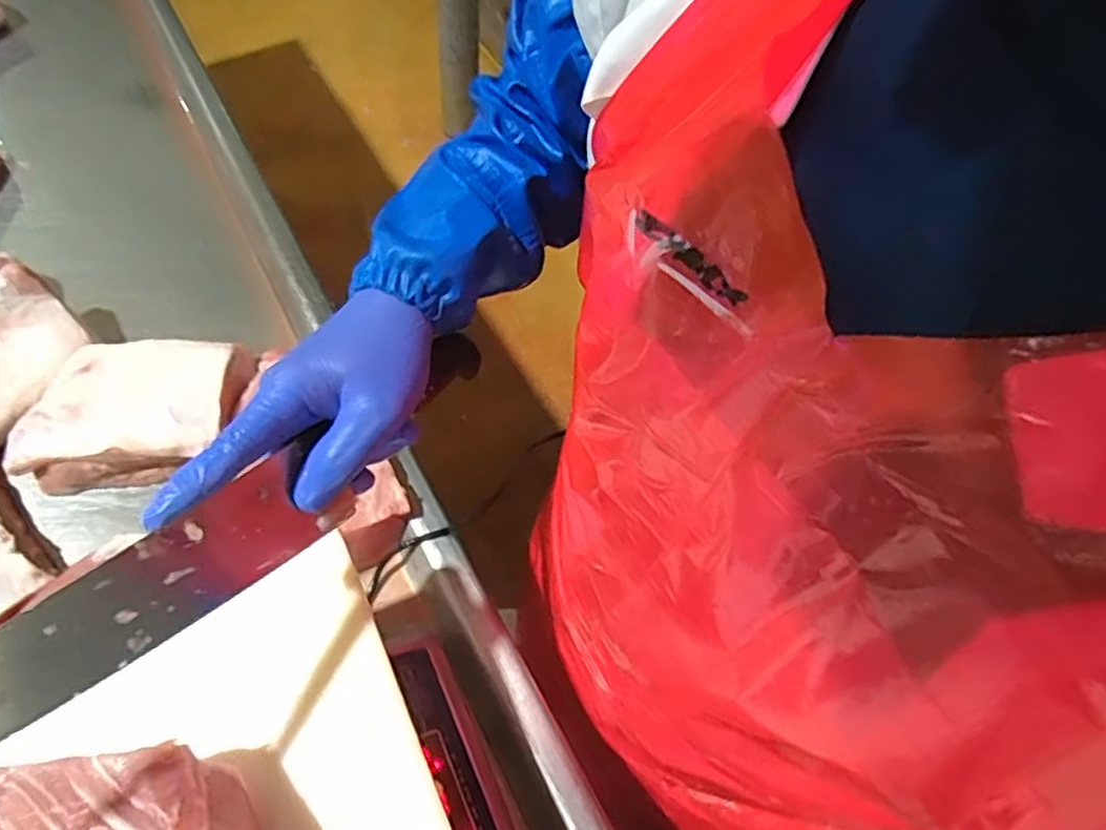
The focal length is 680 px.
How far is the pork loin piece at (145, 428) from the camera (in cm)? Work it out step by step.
Edge pixels: (11, 429), (236, 409)
Actual size ≈ 20.4 cm
Apparent size = sqrt((236 - 11)^2 + (429 - 409)^2) = 226 px
Distance = focal length * actual size / apparent size = 680 * 20.4 / 226 = 61.4 cm
